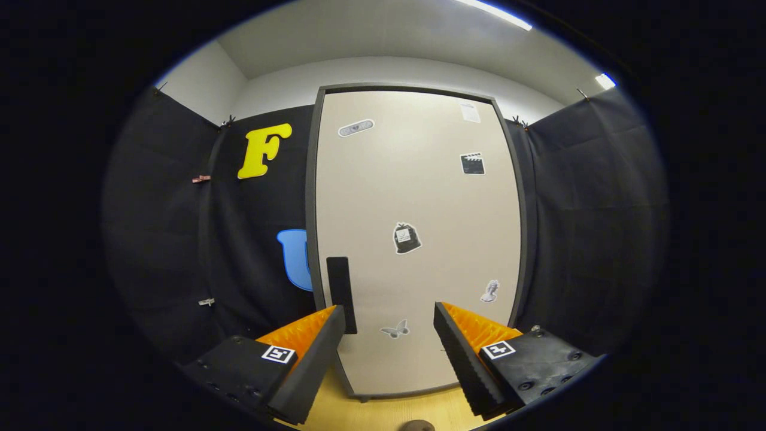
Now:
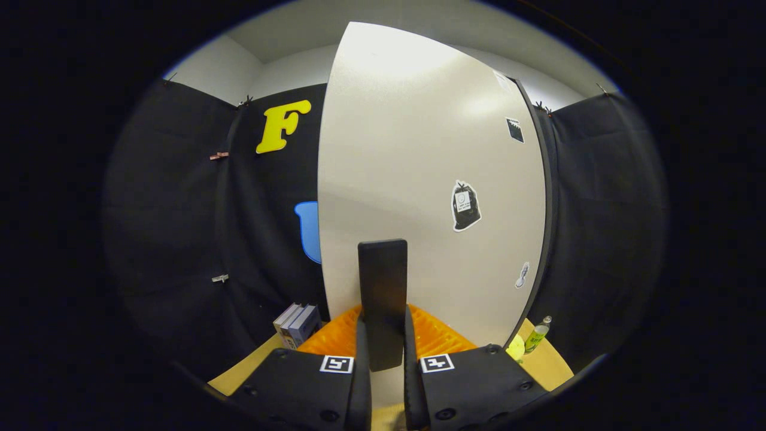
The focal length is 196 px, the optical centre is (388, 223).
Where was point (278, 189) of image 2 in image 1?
[260, 215]
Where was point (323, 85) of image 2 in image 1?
[304, 108]
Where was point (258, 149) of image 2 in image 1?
[240, 175]
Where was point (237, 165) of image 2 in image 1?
[219, 190]
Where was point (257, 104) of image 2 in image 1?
[239, 125]
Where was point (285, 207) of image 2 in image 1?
[267, 234]
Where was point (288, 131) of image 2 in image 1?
[269, 157]
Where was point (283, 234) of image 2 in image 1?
[266, 260]
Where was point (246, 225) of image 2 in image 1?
[230, 251]
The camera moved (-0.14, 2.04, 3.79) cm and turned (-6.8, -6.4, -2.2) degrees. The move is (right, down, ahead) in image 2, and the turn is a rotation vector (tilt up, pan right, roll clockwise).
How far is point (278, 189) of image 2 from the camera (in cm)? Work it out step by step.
In image 1: (260, 215)
Lens distortion: too large to triangulate
Depth ≈ 72.7 cm
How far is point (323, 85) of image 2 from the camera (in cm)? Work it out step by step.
In image 1: (304, 108)
Lens distortion: too large to triangulate
Depth ≈ 68.0 cm
